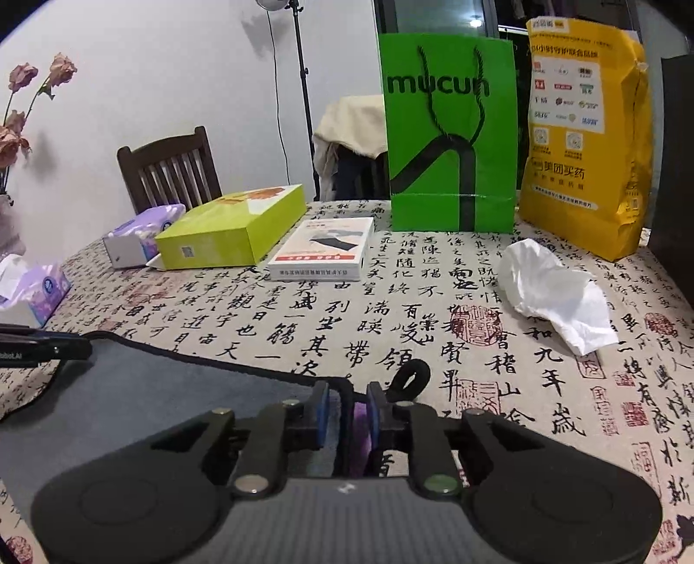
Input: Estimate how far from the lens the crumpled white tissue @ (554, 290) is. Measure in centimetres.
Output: Around 21.9 cm.
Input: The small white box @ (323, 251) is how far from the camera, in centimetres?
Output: About 33.8 cm.
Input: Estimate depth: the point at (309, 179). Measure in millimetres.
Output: Close to 1655 mm.
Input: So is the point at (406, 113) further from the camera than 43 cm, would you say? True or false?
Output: false
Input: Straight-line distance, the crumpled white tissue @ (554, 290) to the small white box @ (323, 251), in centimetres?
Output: ~23.0 cm
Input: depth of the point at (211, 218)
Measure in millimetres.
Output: Approximately 400 mm.
